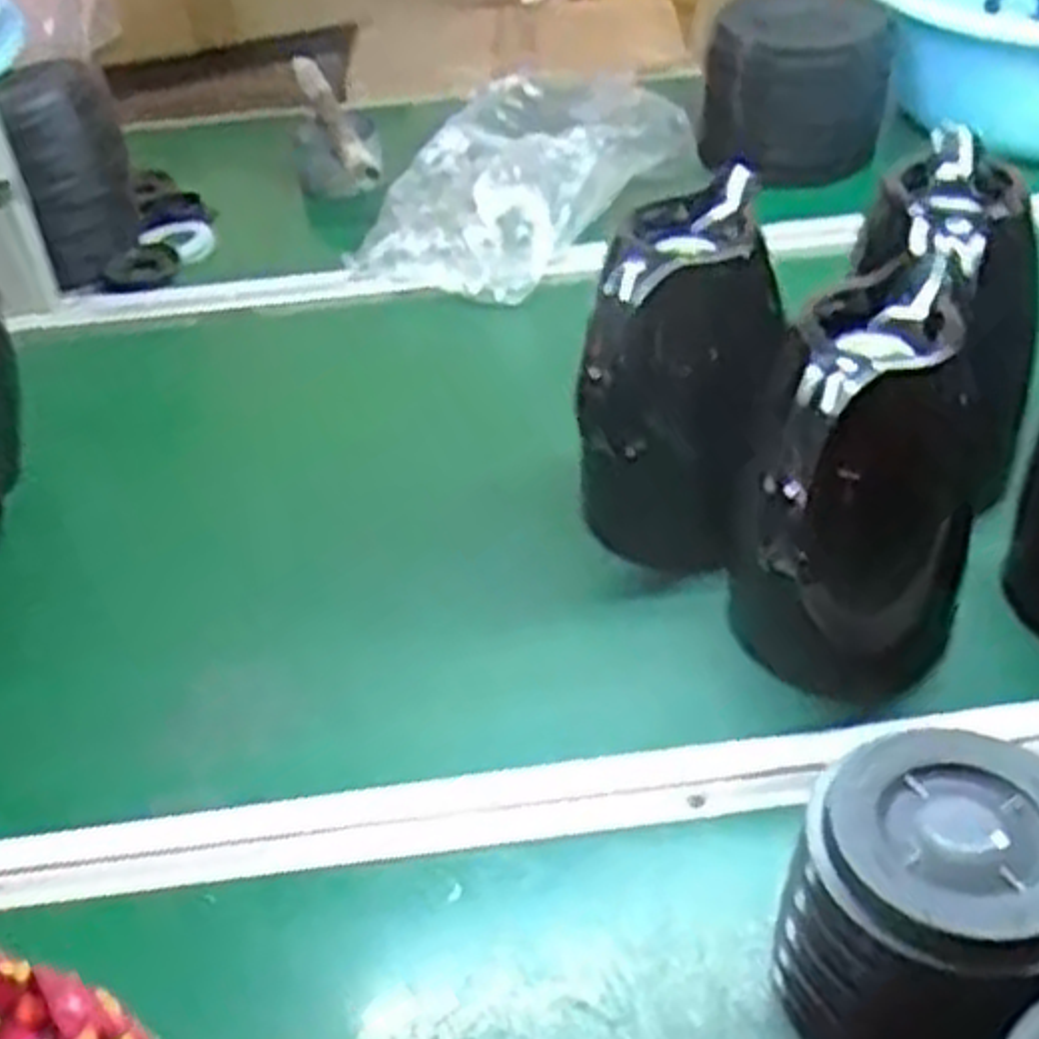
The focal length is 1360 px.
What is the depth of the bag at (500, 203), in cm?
113.2
